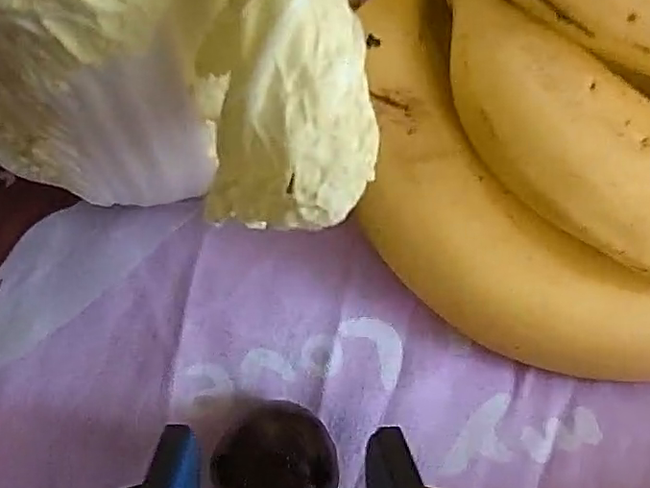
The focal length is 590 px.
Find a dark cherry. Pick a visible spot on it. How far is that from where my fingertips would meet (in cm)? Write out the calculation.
Where the fingertips would meet: pixel (280, 448), depth ≈ 12.9 cm
Dark cherry: pixel (277, 465), depth ≈ 12.1 cm
Forward = object depth - fingertip depth = 12.1 - 12.9 = -0.8 cm
Right of the fingertips ≈ -0.1 cm
Down from the fingertips ≈ 0.2 cm
Total distance = √(forward² + right² + down²) = √((-0.8)² + (-0.1)² + 0.2²) = 0.8 cm
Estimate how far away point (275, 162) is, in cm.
7.9
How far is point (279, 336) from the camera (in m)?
0.148
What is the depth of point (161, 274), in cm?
15.8
